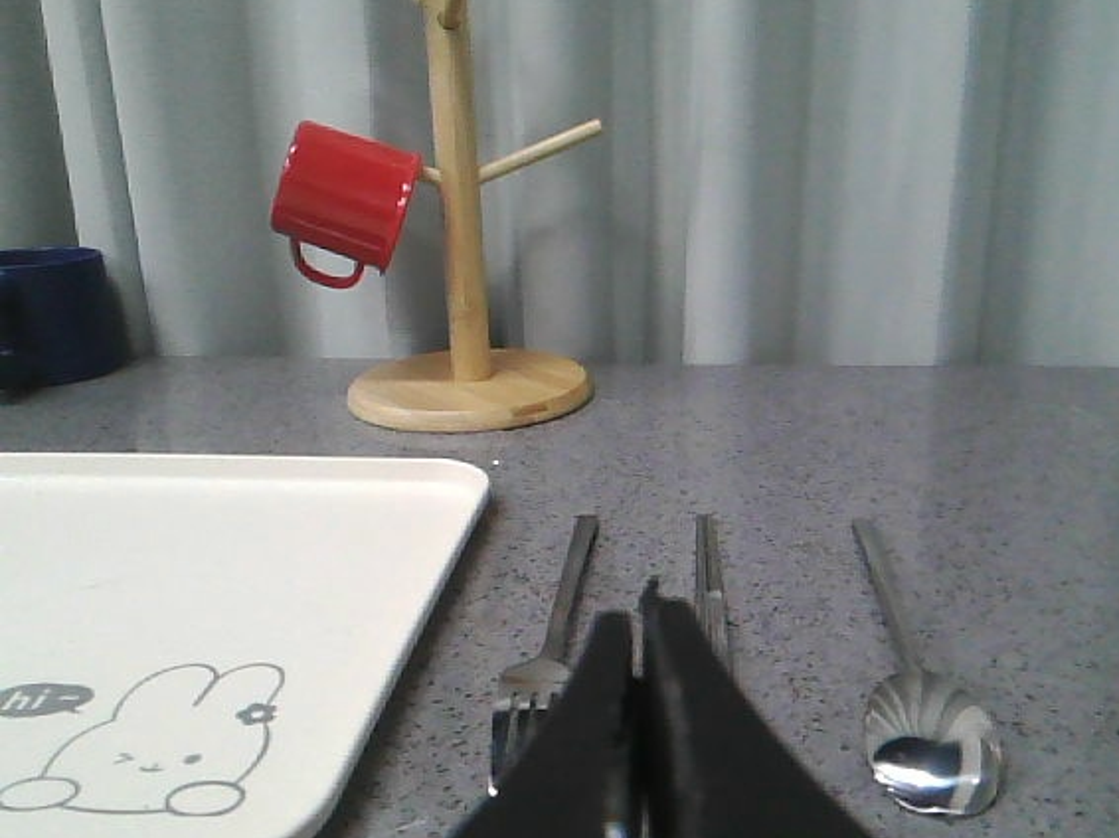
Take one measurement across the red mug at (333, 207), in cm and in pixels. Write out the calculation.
Physical span ~ 6.7 cm
Edge pixels: (277, 189), (400, 229)
Span in the image = sqrt((400 - 277)**2 + (229 - 189)**2) = 129 px
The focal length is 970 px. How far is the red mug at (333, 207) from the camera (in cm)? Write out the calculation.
Depth = focal length * physical span / span in the image = 970 * 6.7 / 129 = 50.4 cm
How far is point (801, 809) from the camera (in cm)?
7.2
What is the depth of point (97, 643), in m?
0.338
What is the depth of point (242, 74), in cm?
66.7
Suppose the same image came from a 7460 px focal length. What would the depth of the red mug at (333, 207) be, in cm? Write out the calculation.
Depth = focal length * physical span / span in the image = 7460 * 6.7 / 129 = 387.5 cm
